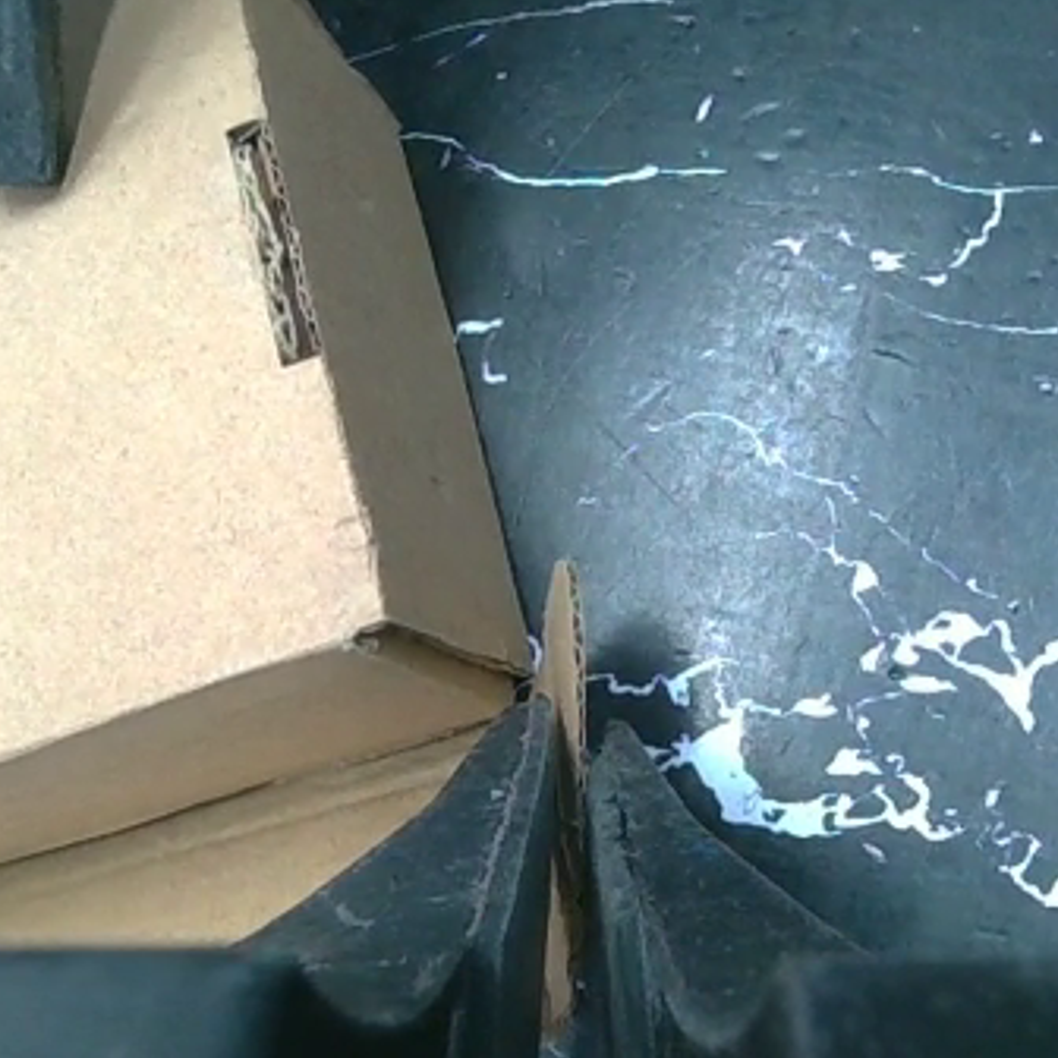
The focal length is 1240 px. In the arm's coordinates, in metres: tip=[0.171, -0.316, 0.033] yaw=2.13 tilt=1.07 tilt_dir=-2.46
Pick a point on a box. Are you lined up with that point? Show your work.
Box: at (42, 521)
Spot straight below the gripper: (604, 759)
Offset right in the image ~ -0.052 m
Offset up in the image ~ 0.023 m
Image right, in the arm's axes = (cos(yaw), sin(yaw)) = (cos(2.13), sin(2.13)) = (-0.531, 0.848)
Image up, in the arm's axes = (-sin(yaw), cos(yaw)) = (-0.848, -0.531)
Move = offset right * image right + offset up * image up = -0.052 * (-0.531, 0.848) + 0.023 * (-0.848, -0.531) = (0.008, -0.056) m
Goal = tip + move = (0.171, -0.316) + (0.008, -0.056) = (0.179, -0.372) m
Length of the move = sqrt(0.008**2 + (-0.056)**2) = 0.057 m
Lined up (within 0.02 m)? 0.057 >= 0.02, so no
